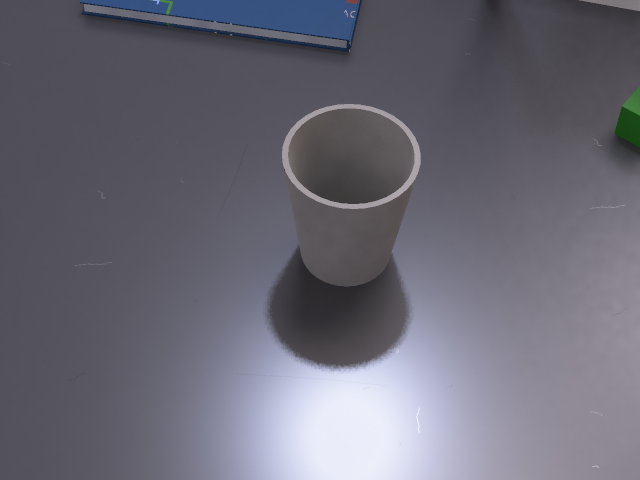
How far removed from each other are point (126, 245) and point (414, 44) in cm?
22.3

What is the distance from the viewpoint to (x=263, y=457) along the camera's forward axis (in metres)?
0.690

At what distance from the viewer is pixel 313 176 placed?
0.748 meters

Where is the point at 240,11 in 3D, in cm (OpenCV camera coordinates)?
(-4.8, -13.7, 86.3)

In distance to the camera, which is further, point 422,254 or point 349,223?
point 422,254

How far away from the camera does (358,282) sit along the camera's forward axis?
75.1 cm

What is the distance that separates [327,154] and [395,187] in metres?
0.039

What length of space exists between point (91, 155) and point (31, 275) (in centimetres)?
8.7

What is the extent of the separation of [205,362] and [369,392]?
8.4 centimetres

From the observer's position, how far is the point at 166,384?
0.714m

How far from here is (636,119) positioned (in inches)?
31.70

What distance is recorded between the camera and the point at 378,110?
725 mm

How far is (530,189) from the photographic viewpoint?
2.614 feet

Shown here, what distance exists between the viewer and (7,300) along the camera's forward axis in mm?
742

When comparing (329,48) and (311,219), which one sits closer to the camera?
(311,219)

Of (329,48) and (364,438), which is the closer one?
(364,438)

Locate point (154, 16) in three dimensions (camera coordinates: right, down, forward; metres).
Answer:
(-0.100, -0.135, 0.867)

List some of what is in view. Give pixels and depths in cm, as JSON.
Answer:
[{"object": "cup", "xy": [349, 173], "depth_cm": 75.6}]
